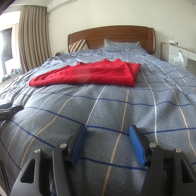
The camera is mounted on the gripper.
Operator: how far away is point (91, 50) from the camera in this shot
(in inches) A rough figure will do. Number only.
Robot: 52
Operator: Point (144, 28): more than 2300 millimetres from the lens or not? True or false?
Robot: false
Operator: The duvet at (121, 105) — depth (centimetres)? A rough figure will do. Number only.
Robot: 14
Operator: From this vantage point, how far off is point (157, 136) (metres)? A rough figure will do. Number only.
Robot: 0.08
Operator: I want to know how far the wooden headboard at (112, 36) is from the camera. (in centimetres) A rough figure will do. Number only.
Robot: 145
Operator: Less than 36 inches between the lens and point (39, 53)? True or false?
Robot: false
